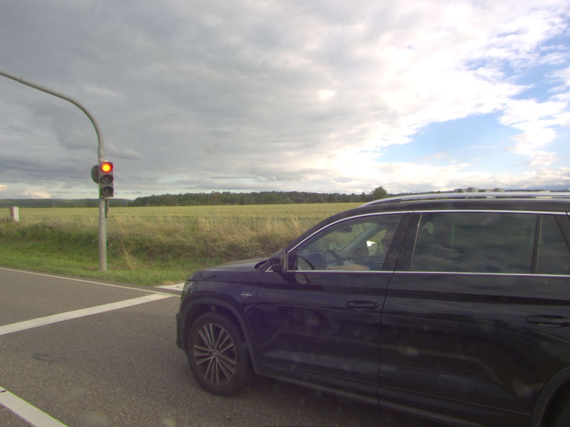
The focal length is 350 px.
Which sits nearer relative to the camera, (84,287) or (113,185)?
(84,287)

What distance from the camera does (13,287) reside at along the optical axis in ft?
27.6

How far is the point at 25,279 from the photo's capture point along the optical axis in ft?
31.5

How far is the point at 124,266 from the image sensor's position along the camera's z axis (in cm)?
1247

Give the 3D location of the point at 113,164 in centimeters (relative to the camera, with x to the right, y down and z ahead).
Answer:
(-557, -153, 1158)

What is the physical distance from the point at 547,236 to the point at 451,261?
526 mm

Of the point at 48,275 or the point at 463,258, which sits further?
the point at 48,275

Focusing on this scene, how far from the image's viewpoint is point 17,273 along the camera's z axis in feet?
35.6

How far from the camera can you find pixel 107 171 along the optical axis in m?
11.6

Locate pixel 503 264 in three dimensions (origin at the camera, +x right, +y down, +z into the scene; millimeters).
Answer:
(1373, 309, 2150)

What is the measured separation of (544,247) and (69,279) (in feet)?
34.3

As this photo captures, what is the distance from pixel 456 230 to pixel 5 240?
29302mm

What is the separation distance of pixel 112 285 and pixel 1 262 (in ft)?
27.9

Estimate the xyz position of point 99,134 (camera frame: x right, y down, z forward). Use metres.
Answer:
(-6.06, -2.47, 11.70)

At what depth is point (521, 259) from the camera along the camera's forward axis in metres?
2.13

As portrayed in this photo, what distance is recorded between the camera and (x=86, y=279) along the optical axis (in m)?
9.58

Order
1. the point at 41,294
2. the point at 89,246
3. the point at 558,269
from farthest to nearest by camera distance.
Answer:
1. the point at 89,246
2. the point at 41,294
3. the point at 558,269

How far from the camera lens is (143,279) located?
9.07 m

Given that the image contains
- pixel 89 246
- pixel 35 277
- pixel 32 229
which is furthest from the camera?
pixel 32 229

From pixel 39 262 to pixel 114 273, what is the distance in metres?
5.80

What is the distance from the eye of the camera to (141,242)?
50.9ft

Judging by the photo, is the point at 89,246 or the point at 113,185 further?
the point at 89,246

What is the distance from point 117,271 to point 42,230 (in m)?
14.9
